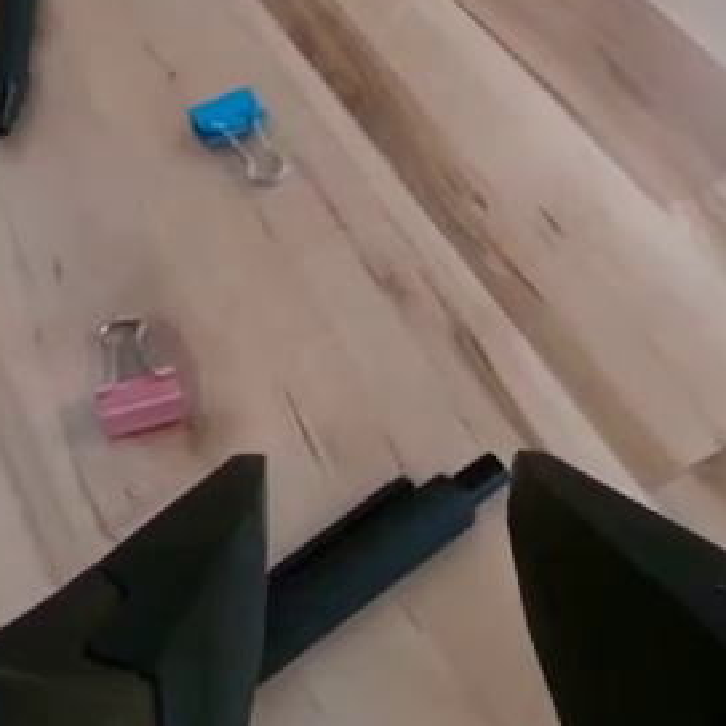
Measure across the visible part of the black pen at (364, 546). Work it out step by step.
Real span: about 1.3 cm
Opposite edges: (343, 518), (394, 586)
Apparent span = sqrt((394 - 343)^2 + (586 - 518)^2) = 85 px
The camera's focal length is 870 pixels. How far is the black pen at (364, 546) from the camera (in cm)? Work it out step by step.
Depth = focal length * real span / apparent span = 870 * 1.3 / 85 = 13.3 cm
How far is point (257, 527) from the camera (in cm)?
9.1
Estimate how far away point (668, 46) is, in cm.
21.1
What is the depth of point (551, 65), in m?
0.207
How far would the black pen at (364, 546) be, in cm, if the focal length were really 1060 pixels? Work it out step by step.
Depth = focal length * real span / apparent span = 1060 * 1.3 / 85 = 16.2 cm
